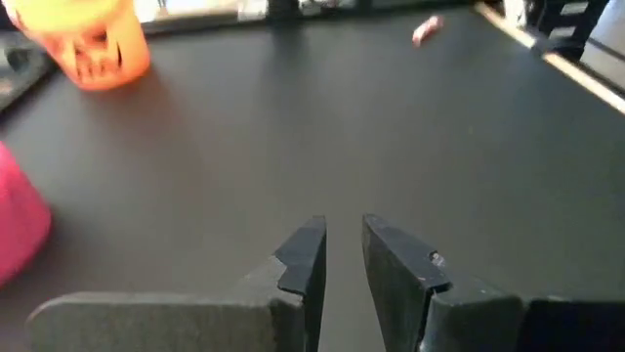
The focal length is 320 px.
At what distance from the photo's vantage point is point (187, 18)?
0.58 m

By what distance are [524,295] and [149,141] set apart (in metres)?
0.37

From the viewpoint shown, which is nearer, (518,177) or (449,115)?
(518,177)

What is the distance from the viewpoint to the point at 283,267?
6.8cm

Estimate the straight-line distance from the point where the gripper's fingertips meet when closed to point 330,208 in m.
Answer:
0.15

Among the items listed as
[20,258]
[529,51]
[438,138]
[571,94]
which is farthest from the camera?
[529,51]

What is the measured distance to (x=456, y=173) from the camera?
11.02 inches

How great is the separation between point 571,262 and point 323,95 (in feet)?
0.95

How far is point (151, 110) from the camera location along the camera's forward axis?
15.51 inches

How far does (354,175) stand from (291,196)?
0.06 m

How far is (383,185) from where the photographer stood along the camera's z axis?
10.89 inches

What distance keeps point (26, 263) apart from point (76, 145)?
15.6cm

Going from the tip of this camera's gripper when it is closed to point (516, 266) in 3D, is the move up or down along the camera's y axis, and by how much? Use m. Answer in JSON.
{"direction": "down", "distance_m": 0.040}

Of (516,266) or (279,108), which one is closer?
(516,266)

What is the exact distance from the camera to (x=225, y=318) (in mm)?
34

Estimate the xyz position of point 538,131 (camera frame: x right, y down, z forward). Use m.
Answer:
(0.224, -0.048, 0.314)

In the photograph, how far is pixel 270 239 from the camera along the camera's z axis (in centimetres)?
24.5

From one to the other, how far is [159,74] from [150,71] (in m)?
0.02

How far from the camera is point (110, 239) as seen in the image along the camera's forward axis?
0.837 ft

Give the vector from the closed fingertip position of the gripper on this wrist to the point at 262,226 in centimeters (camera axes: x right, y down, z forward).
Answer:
(-5.3, 1.8, 14.5)

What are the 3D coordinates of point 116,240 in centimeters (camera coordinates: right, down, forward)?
(-16.1, 4.9, 25.4)

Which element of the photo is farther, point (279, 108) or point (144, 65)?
point (144, 65)

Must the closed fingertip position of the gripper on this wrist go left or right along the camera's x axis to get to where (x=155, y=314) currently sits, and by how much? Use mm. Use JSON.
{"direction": "left", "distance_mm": 27}

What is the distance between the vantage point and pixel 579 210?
0.796 feet

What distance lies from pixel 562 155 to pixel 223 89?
0.39 meters

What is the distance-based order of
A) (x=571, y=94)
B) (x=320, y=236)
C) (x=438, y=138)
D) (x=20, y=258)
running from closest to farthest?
(x=320, y=236)
(x=20, y=258)
(x=438, y=138)
(x=571, y=94)

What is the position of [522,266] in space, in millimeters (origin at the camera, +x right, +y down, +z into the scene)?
(142, 59, 214)
